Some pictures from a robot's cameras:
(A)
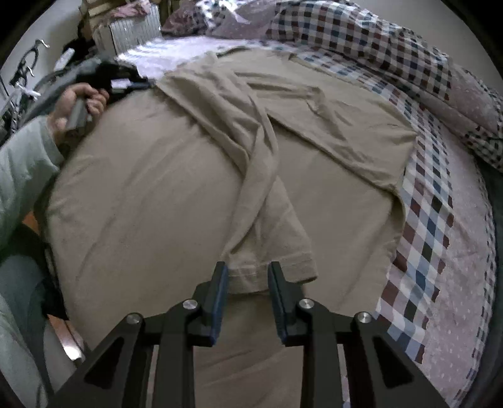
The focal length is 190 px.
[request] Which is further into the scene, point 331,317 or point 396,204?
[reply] Point 396,204.
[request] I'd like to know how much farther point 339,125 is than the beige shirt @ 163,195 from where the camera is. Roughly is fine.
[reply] 2 inches.
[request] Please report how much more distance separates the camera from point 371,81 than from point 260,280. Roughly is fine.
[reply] 8 inches.
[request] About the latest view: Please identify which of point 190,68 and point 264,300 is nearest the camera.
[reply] Point 264,300.
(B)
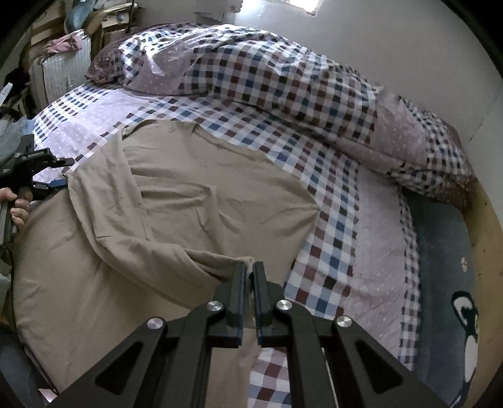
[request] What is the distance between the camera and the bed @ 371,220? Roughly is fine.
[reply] 18 inches.
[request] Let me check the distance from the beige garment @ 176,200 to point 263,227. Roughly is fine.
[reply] 6 inches.
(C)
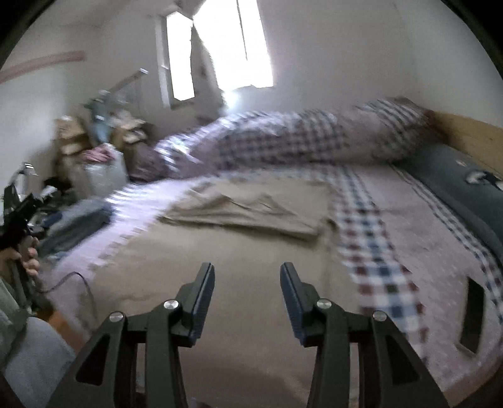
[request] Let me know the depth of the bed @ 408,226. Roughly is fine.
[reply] 16 inches.
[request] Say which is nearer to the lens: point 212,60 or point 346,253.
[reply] Point 346,253.
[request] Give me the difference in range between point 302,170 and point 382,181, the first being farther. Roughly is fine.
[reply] 6 inches.
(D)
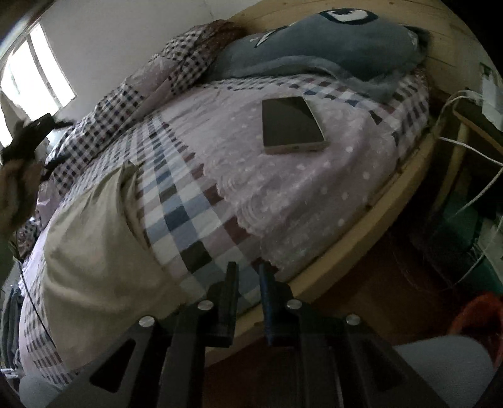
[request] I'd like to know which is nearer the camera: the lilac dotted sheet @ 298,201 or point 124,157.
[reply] The lilac dotted sheet @ 298,201.
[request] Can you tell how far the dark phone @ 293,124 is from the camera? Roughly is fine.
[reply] 10 inches.
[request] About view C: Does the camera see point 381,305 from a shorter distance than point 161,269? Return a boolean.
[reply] True
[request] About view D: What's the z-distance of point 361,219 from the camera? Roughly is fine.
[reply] 8 inches.
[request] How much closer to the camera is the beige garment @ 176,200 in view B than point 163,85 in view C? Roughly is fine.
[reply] 39 inches.
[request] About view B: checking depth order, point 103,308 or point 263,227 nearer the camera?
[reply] Point 103,308.
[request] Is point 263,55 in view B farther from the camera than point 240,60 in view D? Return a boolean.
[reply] False
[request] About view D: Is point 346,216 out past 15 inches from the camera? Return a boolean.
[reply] False
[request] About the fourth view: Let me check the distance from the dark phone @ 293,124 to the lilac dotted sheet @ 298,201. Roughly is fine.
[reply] 5 inches.
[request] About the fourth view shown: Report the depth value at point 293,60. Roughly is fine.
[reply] 14 inches.
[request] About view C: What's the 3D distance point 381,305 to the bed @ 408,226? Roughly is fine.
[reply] 12 inches.
